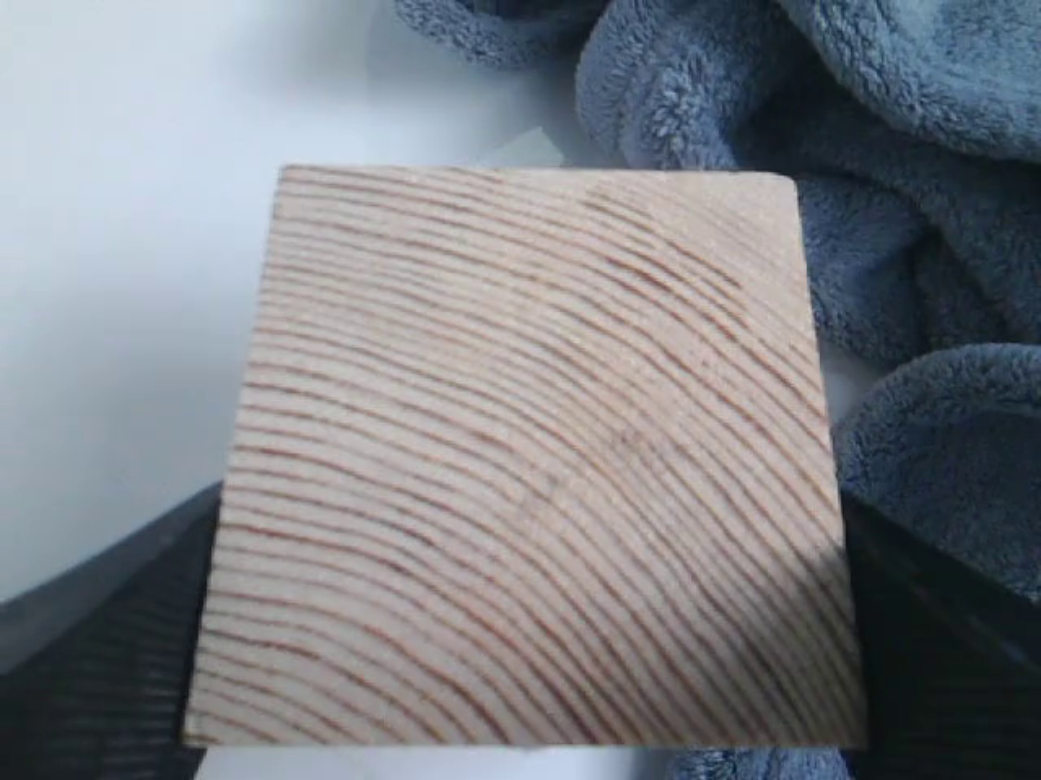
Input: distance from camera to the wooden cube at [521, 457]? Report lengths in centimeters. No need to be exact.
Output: 9
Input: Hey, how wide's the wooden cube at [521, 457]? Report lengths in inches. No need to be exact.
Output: 3
